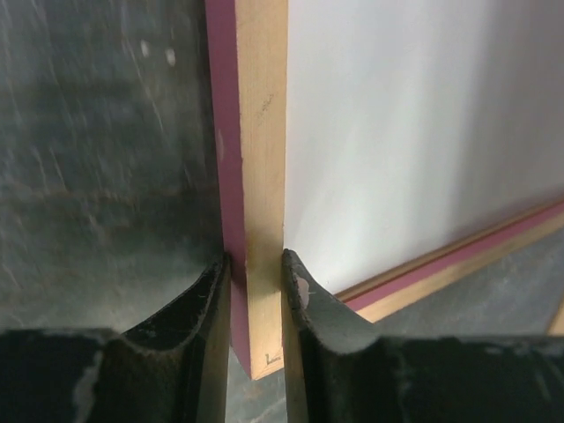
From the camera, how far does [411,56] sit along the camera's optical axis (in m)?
0.16

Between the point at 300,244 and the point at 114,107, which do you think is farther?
the point at 300,244

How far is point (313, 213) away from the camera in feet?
0.54

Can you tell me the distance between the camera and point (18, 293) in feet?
0.37

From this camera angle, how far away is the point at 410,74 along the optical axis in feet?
0.53

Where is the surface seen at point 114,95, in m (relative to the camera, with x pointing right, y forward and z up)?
(-0.047, 0.103, 0.032)

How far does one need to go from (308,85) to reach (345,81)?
1.6cm

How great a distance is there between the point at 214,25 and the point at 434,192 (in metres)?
0.15

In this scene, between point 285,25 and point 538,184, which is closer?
point 285,25

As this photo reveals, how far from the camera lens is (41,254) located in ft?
0.36

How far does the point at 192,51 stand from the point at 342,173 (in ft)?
0.27

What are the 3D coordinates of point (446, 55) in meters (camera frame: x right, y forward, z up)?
(0.071, 0.168, 0.067)

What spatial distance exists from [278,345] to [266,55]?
121mm

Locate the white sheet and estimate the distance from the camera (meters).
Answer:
(426,123), 0.182 meters

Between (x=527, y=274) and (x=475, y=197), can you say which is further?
(x=527, y=274)

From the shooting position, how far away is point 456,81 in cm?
18.0

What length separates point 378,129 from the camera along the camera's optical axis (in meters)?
0.17

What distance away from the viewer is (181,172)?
0.408 ft
